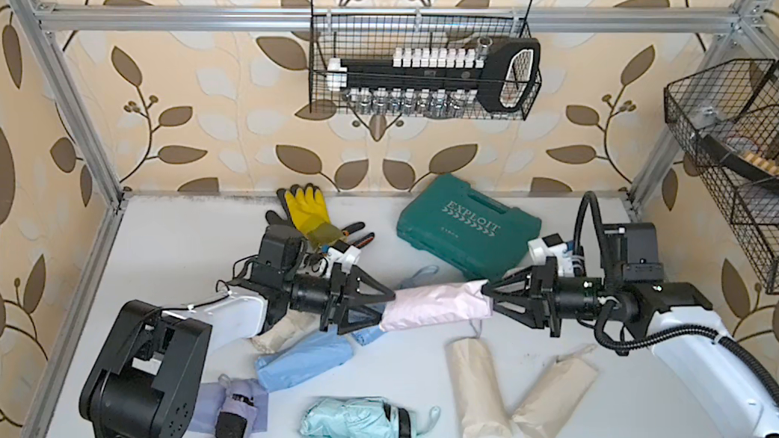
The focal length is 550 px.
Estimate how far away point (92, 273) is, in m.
1.156
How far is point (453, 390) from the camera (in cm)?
93.3
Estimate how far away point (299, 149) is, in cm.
117.4
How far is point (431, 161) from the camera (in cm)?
119.7
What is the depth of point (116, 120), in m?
1.113
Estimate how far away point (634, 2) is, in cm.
93.1
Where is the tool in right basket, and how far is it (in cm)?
(750, 167), 75.4 cm
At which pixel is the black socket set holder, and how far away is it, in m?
(499, 74), 0.853 m
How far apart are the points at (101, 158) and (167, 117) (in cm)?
19.2
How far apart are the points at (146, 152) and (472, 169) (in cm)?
71.1
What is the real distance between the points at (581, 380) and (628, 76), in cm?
57.4
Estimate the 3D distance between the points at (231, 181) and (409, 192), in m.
0.405
